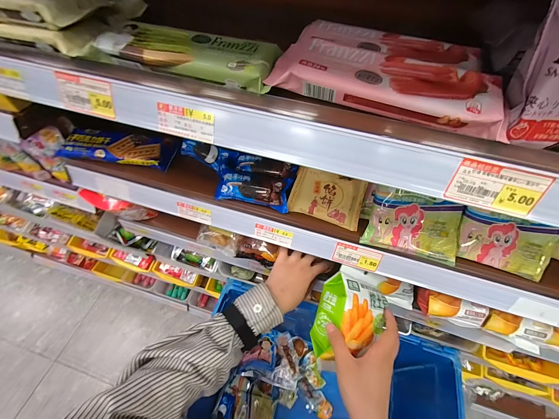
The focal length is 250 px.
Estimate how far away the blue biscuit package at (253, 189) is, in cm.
40.5
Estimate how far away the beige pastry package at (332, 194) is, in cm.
39.6
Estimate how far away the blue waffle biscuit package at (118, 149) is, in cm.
45.6
